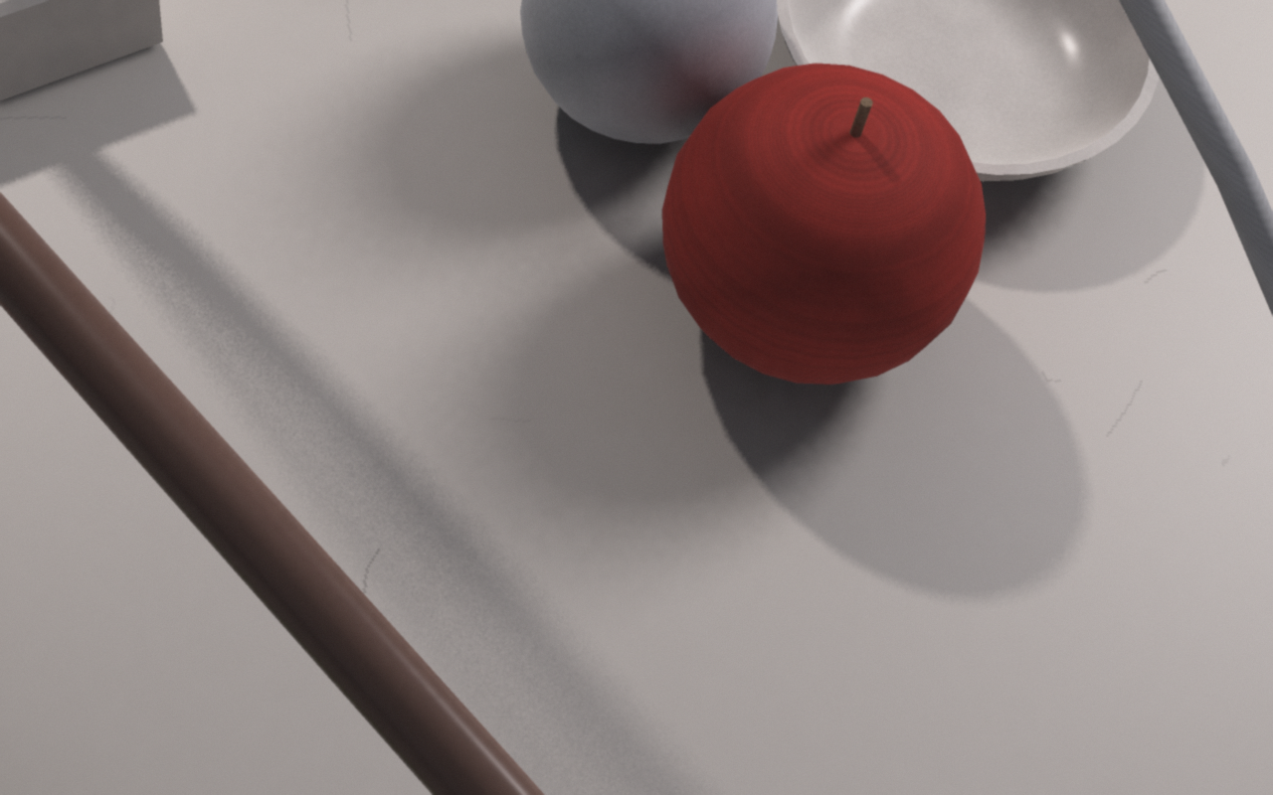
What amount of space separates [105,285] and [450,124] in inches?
3.63

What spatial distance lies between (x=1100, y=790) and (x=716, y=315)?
0.129m

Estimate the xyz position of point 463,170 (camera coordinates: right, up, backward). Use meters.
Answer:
(-0.041, 0.054, -0.497)

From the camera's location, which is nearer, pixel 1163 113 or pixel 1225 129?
pixel 1225 129

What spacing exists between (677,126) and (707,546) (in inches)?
3.89

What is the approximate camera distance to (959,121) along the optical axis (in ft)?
1.709

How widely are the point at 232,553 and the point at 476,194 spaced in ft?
0.965

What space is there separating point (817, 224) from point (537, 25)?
0.298ft

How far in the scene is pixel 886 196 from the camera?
430mm

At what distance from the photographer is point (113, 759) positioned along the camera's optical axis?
1.350ft

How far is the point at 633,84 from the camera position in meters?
0.468

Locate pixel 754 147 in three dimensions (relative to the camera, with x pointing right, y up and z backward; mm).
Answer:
(25, 52, -435)

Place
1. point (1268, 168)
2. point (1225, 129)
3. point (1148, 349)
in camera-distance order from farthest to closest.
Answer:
point (1268, 168), point (1148, 349), point (1225, 129)

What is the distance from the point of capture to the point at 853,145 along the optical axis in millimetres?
432

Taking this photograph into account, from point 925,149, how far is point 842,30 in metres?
0.102

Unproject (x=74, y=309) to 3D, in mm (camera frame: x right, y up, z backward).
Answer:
(-59, 9, -217)

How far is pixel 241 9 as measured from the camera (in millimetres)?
514

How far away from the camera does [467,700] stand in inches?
16.85

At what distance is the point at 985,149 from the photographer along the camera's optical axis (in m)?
0.517

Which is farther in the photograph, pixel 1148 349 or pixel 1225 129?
pixel 1148 349

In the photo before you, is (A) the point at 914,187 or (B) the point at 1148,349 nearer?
(A) the point at 914,187

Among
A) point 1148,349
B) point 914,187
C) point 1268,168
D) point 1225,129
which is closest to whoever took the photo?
point 1225,129

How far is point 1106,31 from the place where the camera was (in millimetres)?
531
